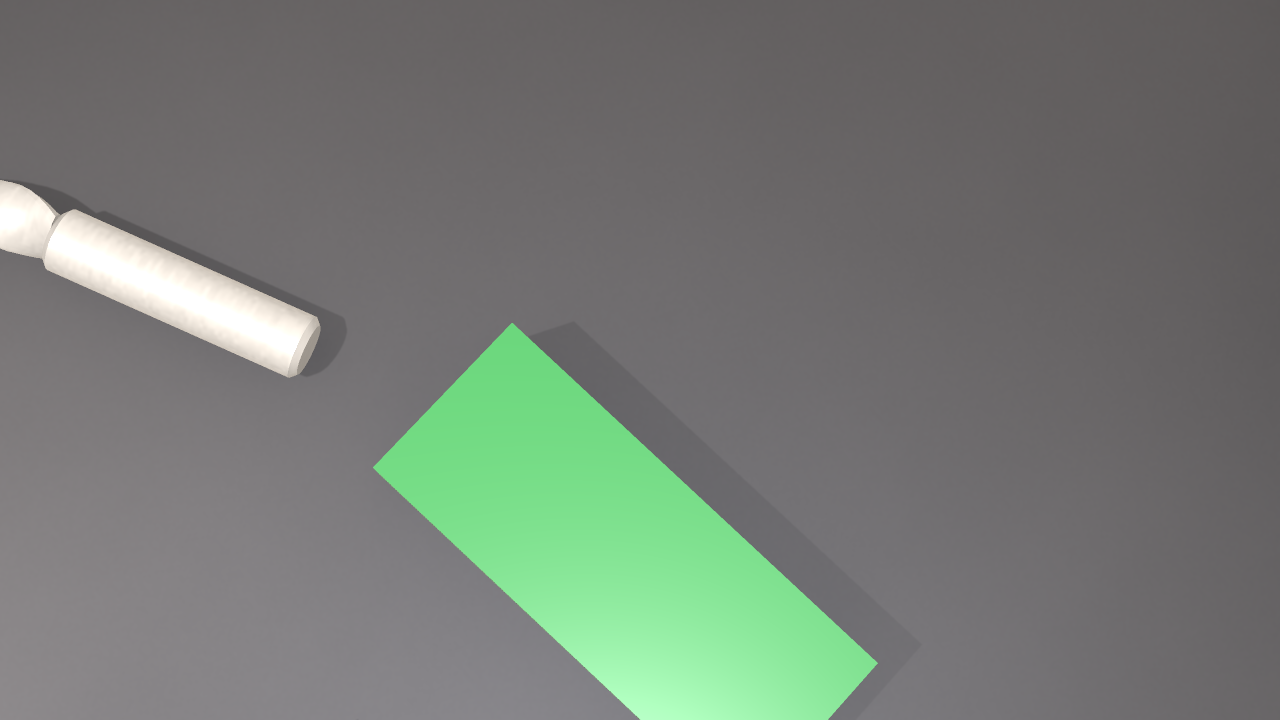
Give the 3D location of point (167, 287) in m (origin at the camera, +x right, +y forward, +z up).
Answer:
(-0.063, 0.241, 0.010)

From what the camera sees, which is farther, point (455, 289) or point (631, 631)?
point (455, 289)

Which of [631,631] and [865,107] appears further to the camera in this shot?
[865,107]

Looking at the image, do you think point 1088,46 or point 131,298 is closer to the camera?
point 131,298

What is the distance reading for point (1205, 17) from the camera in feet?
0.870

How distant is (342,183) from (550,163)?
29 millimetres

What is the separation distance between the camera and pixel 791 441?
0.252 meters

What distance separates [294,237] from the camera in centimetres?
25.2

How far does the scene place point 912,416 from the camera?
0.833 feet

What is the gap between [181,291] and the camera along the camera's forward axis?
0.241 m

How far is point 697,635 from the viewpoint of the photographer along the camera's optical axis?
232 millimetres

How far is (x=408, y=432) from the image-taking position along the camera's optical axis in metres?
0.233

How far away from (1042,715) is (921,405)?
46 millimetres

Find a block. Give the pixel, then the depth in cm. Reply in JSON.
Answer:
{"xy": [615, 550], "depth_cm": 23.3}

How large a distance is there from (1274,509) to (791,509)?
0.069m

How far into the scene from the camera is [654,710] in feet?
0.755

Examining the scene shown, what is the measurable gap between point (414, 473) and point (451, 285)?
32 mm

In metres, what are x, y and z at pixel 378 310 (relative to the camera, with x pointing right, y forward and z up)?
(-0.036, 0.251, 0.007)
